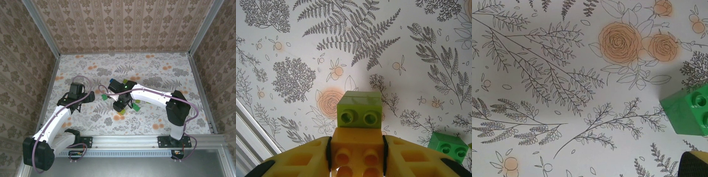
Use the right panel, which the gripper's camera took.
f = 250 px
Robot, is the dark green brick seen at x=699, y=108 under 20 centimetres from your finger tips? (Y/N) Y
